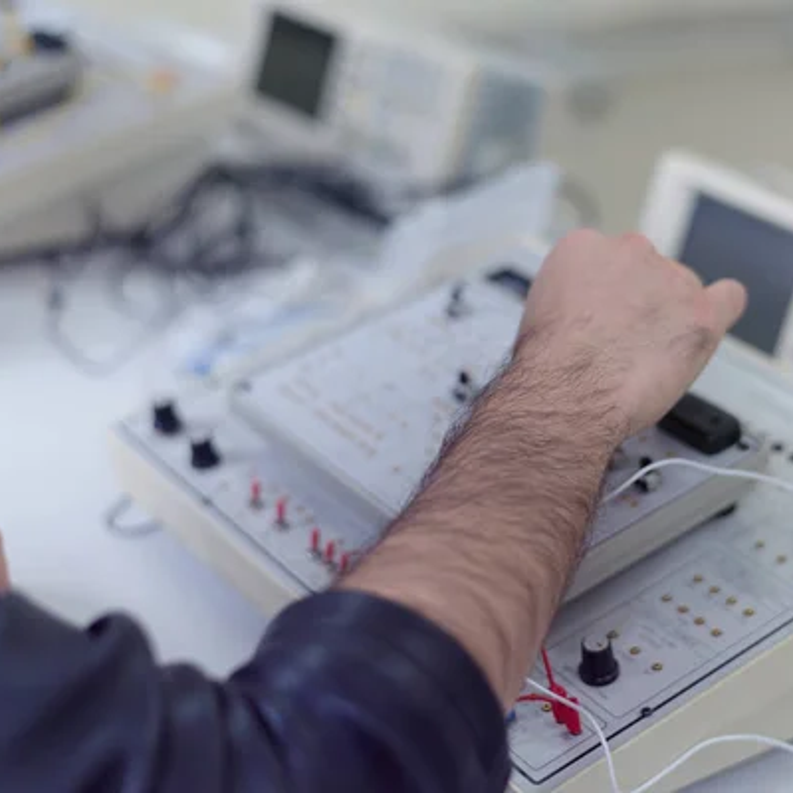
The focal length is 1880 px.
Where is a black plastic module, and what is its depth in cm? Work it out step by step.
Position in the image: (702, 425)
Edges: (663, 417), (740, 437)
Size in pixels = sqrt((740 - 663)**2 + (437 - 417)**2) = 80 px
Actual size ~ 4.6 cm
Depth = focal length * actual size / size in pixels = 1880 * 4.6 / 80 = 108.1 cm
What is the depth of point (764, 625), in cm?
102.7
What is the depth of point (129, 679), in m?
0.830
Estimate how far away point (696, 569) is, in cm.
106.7
